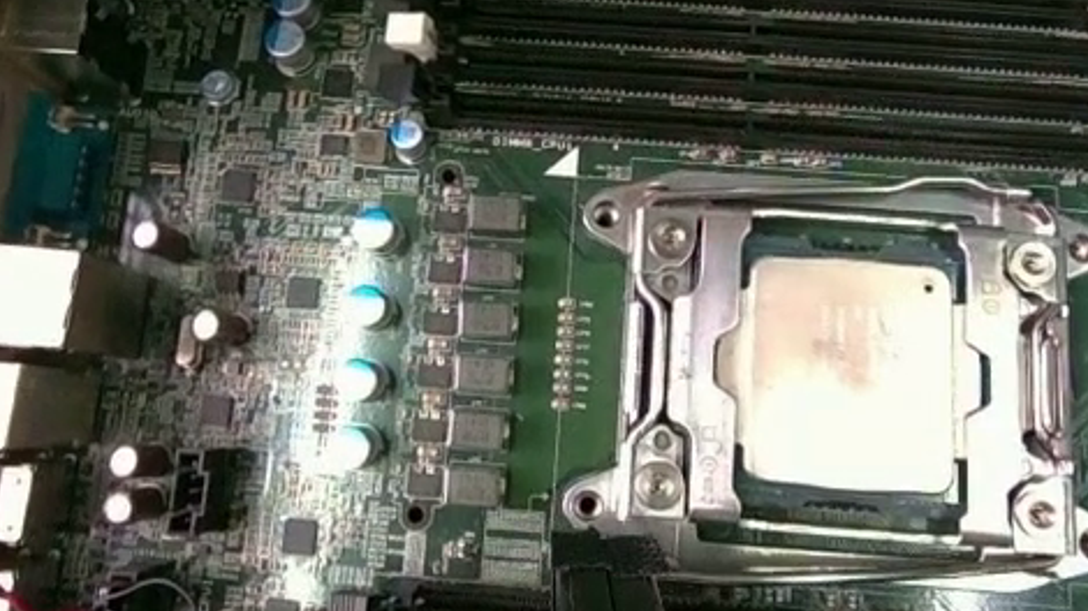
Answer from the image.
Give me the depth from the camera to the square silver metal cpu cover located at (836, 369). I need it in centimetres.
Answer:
About 16.9 centimetres from the camera.
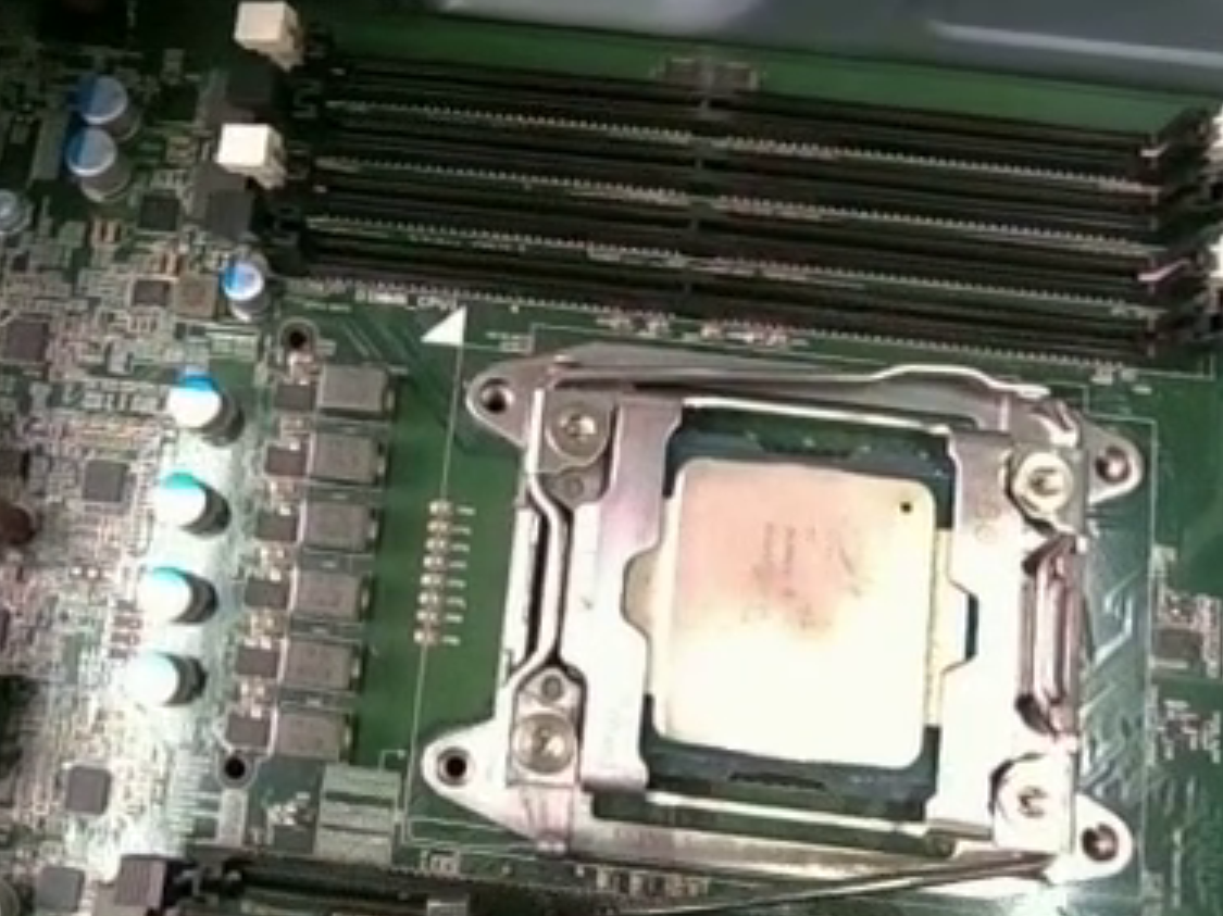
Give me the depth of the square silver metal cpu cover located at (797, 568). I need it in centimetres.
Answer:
About 18.6 centimetres from the camera.
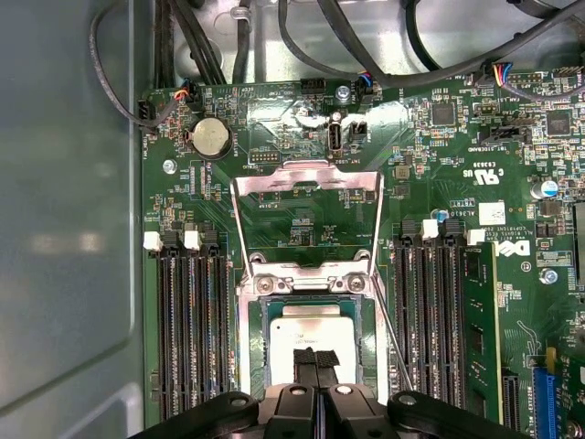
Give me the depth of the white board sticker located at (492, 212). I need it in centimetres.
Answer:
About 18.5 centimetres from the camera.
